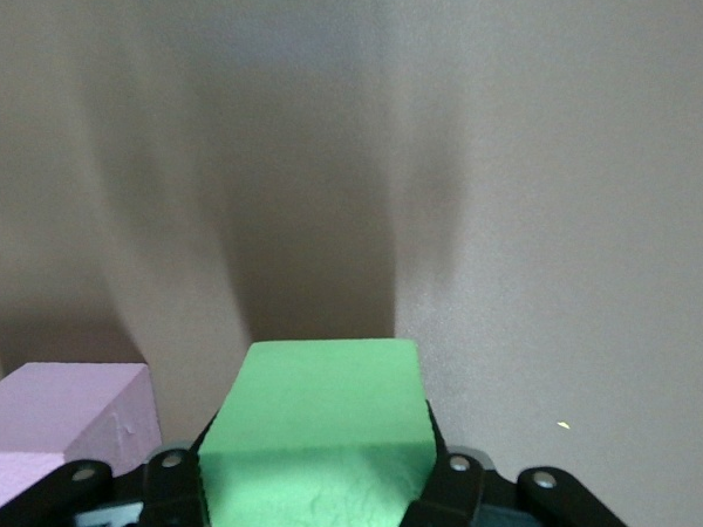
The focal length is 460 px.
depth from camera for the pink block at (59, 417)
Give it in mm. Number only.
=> 174
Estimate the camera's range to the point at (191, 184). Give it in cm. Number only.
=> 18.6
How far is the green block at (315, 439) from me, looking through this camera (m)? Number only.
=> 0.111
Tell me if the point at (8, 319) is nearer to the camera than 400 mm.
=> Yes
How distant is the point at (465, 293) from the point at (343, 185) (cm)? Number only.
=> 6.9
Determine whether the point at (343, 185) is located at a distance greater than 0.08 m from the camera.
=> Yes
